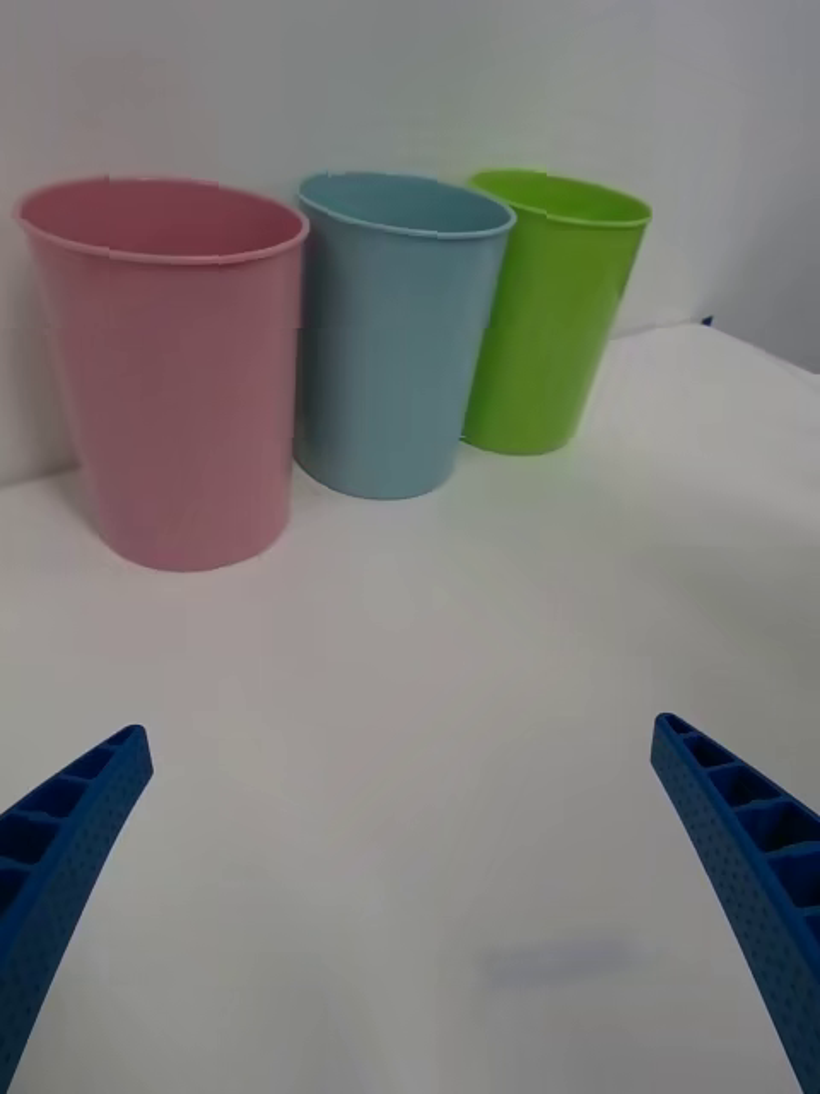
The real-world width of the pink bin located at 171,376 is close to 14.5 centimeters.
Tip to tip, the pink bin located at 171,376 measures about 26.7 centimeters.
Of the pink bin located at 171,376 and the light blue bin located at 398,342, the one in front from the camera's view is the pink bin.
